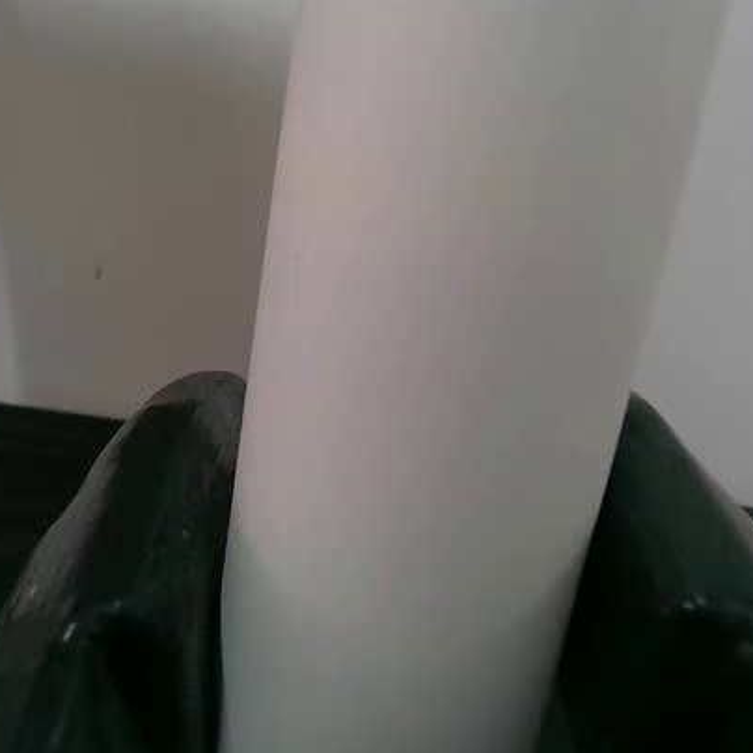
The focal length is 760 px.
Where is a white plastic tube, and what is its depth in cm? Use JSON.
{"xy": [507, 34], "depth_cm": 5.6}
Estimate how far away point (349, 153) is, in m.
0.059
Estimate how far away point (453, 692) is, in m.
0.063
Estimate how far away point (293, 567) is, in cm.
6.2
